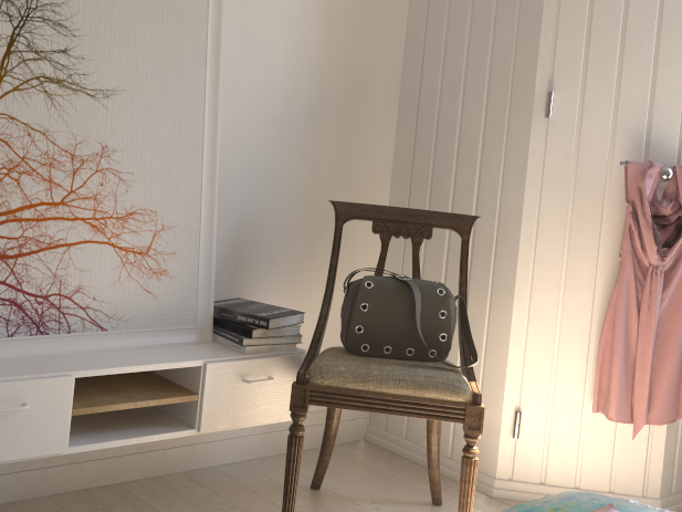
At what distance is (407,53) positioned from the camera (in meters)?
3.52

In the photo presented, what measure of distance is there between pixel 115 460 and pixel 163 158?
0.91m

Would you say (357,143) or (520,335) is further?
(357,143)

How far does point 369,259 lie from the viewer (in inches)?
141

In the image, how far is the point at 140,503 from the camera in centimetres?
288

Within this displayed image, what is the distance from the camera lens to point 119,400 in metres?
2.63

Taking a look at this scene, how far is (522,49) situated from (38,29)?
1.52 m

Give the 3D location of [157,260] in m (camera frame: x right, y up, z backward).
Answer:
(-0.53, -0.01, -2.83)

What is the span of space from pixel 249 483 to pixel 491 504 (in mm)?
758

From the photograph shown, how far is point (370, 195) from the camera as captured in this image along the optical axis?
3.53 metres

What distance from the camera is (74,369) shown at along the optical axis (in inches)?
98.8

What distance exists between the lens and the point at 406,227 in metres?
3.11

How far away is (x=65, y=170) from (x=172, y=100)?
399mm

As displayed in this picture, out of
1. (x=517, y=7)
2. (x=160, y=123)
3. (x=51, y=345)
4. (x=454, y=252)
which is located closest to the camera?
(x=51, y=345)

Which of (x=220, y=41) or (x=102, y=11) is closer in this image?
(x=102, y=11)

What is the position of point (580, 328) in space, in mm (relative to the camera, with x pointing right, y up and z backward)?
(764, -228, -3178)

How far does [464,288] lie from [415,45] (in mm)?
964

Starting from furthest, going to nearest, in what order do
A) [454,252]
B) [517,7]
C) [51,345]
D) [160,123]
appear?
[454,252]
[517,7]
[160,123]
[51,345]

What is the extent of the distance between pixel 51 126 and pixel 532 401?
5.66 feet

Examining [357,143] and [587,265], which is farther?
[357,143]

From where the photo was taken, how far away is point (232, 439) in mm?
3272

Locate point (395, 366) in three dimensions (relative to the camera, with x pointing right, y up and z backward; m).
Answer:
(0.15, -0.30, -2.75)

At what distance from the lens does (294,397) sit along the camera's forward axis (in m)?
2.70
